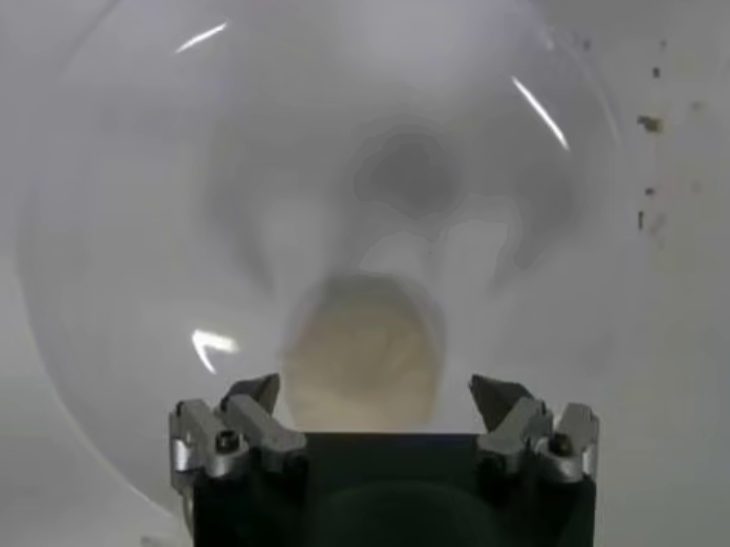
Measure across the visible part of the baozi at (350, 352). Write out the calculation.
True span ~ 9.1 cm
Edges: (280, 352), (443, 352)
Span in pixels = 443 - 280 = 163 px
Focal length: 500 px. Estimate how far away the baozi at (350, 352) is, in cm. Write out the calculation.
Depth = focal length * true span / span in pixels = 500 * 9.1 / 163 = 27.9 cm
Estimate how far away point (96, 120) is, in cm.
26.2
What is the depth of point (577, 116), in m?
0.281
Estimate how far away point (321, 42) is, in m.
0.266
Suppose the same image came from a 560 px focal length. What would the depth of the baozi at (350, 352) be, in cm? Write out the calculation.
Depth = focal length * true span / span in pixels = 560 * 9.1 / 163 = 31.3 cm
